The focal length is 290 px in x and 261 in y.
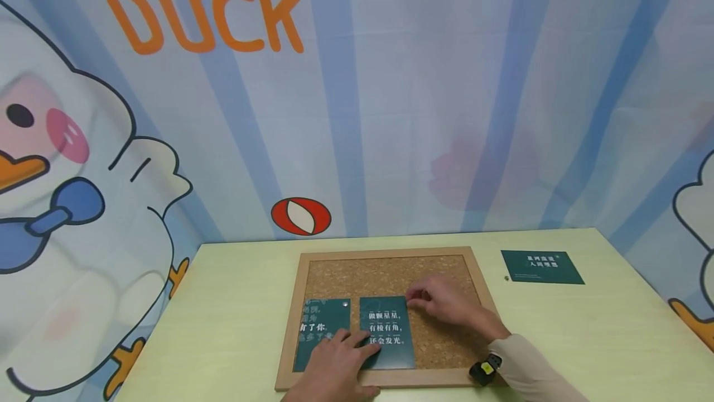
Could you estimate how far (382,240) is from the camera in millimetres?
718

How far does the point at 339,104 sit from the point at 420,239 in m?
0.411

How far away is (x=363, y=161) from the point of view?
22.48 inches

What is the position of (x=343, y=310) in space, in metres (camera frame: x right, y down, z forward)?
(-0.028, 0.236, 0.567)

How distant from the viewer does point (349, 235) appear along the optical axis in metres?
0.734

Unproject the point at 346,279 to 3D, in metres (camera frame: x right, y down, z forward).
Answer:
(-0.024, 0.185, 0.621)

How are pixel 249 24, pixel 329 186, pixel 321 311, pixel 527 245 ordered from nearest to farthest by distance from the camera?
pixel 249 24 → pixel 321 311 → pixel 329 186 → pixel 527 245

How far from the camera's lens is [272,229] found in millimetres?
727

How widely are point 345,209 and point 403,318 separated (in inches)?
11.07

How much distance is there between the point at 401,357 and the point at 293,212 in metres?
0.394

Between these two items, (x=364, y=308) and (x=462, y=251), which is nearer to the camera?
(x=364, y=308)

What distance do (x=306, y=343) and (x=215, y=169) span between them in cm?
41.5

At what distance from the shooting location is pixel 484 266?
634 mm

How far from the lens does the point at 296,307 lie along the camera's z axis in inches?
22.50

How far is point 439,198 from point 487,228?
0.171 metres

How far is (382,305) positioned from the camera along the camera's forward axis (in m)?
0.567

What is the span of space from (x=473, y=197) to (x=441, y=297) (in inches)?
11.25

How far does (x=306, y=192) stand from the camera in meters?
0.636

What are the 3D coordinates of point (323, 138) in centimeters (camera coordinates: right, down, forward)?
(-6.3, -13.0, 53.5)

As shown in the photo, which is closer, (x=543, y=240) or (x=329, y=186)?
(x=329, y=186)

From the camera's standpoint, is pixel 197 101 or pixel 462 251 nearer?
pixel 197 101

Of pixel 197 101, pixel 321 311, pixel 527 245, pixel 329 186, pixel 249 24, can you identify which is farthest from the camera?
pixel 527 245

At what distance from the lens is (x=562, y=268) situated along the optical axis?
628mm
